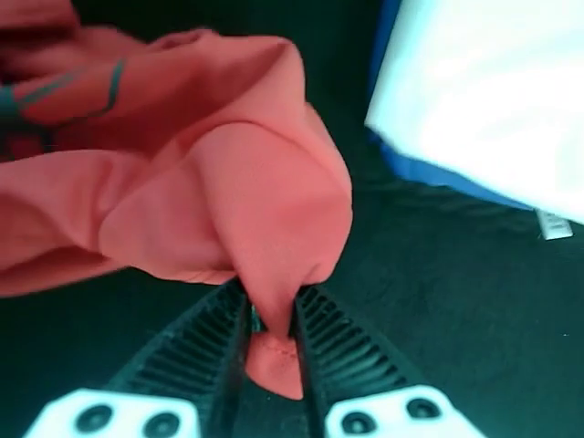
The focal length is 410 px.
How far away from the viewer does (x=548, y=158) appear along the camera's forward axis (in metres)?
0.20

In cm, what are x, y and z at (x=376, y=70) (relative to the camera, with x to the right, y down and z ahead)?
(3.8, -7.9, 22.0)

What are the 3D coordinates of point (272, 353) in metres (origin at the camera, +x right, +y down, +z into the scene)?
(-0.010, 0.042, 0.129)

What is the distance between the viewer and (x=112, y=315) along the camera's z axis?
0.749 feet

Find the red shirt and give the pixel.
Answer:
(211, 192)

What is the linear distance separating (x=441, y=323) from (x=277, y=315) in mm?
152

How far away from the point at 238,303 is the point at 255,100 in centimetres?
6.3

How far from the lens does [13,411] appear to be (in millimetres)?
226

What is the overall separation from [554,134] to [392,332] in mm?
133

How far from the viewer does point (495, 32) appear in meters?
0.19

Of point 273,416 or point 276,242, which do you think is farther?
point 273,416

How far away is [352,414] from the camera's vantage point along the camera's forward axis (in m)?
0.07

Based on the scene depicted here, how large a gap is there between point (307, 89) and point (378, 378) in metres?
0.18

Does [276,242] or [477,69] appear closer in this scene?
[276,242]

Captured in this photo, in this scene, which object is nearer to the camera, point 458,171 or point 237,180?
point 237,180

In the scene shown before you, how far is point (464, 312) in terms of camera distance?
0.797ft

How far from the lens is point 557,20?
0.20m

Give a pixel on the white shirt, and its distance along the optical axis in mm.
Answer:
(493, 91), 192 mm

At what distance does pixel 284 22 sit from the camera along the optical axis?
0.739ft
